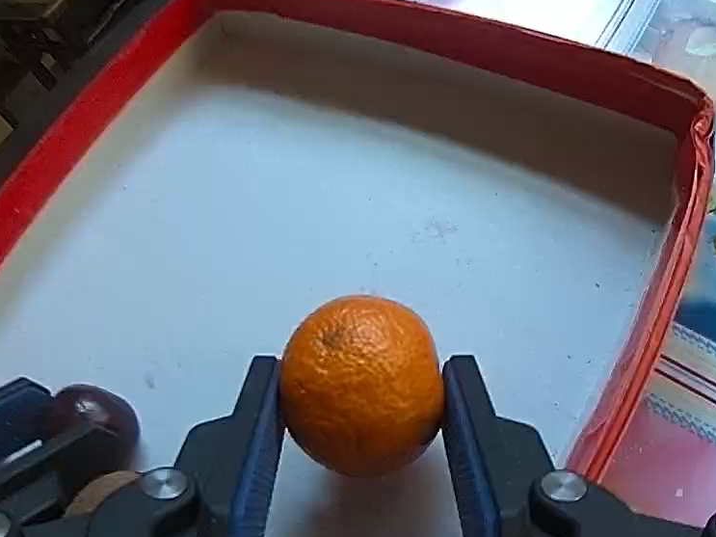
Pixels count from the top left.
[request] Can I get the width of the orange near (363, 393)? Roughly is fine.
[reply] approximately 3 cm
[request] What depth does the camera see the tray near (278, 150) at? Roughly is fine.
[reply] approximately 19 cm
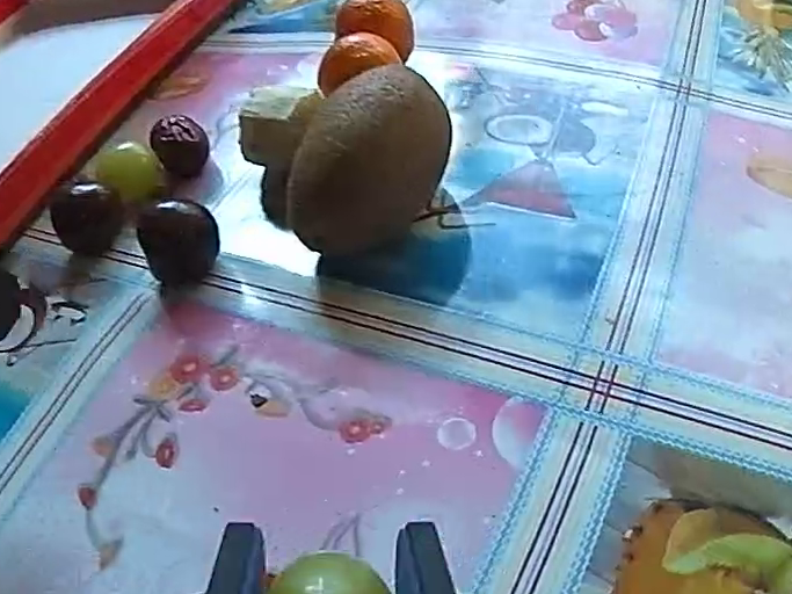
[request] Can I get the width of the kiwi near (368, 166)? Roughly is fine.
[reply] approximately 4 cm
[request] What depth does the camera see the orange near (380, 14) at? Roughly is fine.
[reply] approximately 25 cm
